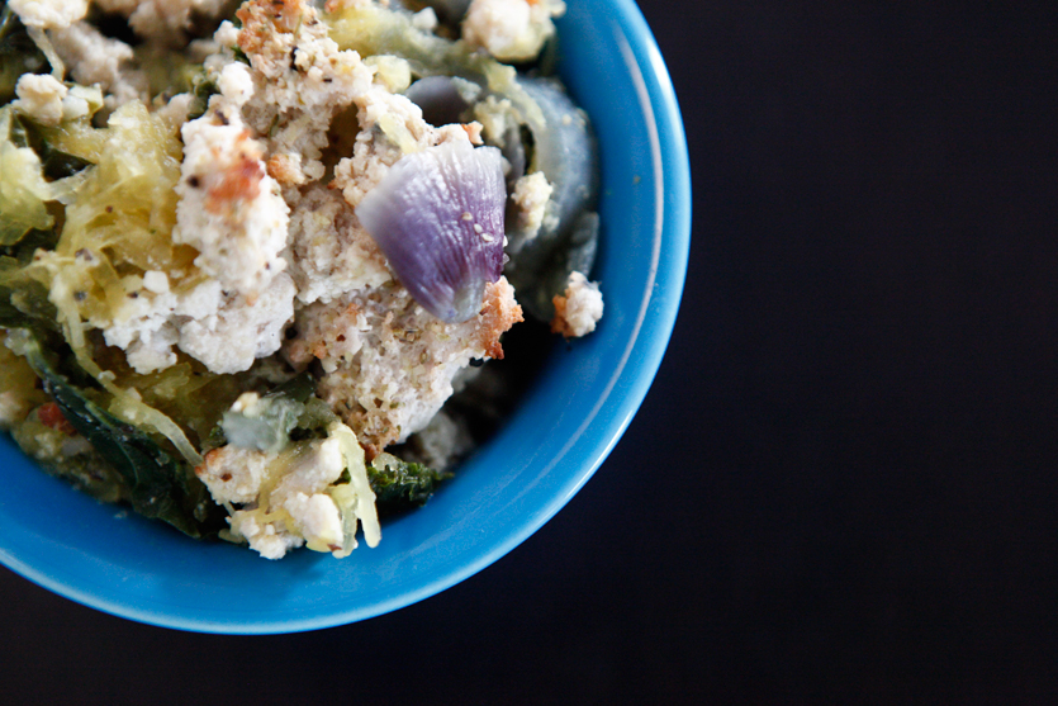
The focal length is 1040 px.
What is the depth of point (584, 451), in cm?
18.3
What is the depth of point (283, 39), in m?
0.162
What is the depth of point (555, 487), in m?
0.182
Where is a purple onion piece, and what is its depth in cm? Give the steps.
Pixel: (441, 224)
Edges: (436, 146), (446, 321)
Size in pixels = sqrt((446 - 436)**2 + (321 - 146)**2) = 175 px
Actual size ~ 2.7 cm
Depth = focal length * actual size / size in pixels = 1040 * 2.7 / 175 = 16.0 cm
